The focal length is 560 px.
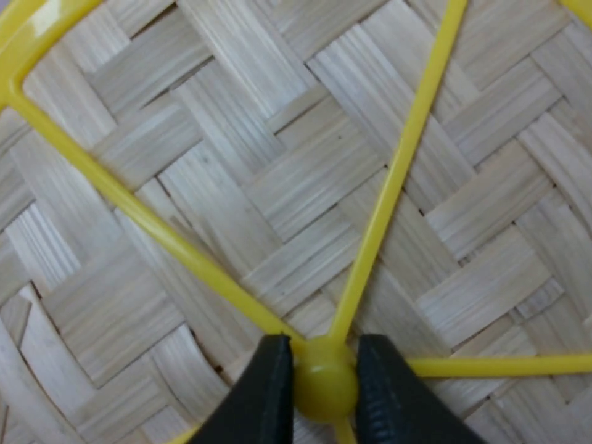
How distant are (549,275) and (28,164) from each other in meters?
0.118

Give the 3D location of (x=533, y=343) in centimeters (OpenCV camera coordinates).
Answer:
(5.2, 2.7, 12.2)

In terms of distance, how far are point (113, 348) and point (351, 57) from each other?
0.083 metres

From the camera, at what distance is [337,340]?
0.119m

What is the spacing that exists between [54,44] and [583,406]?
14.3 centimetres

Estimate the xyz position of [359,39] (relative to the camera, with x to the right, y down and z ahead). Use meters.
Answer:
(0.014, -0.041, 0.125)

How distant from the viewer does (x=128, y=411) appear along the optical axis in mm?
122

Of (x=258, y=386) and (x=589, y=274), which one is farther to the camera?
(x=589, y=274)

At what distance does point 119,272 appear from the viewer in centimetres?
12.5

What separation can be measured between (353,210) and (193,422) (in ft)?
0.191

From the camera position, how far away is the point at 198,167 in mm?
124

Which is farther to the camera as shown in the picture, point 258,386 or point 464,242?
point 464,242

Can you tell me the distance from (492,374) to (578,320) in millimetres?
23

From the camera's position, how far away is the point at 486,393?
12.2 cm

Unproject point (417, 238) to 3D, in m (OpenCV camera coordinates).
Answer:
(0.027, 0.004, 0.124)

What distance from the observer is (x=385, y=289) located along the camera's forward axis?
0.405 ft

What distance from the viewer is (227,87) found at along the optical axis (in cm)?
12.5

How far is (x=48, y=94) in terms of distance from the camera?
0.129 m

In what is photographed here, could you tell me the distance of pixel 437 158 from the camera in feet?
0.407
